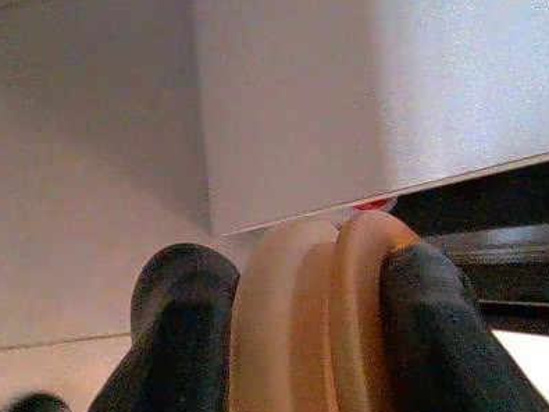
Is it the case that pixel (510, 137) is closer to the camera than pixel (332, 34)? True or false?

True.

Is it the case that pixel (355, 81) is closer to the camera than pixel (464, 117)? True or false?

False.

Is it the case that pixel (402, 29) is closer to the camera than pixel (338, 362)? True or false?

False.

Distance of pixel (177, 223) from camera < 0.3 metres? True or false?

False.

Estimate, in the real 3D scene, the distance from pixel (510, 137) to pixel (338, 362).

0.206 metres.

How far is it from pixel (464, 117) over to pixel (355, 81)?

0.094 metres.

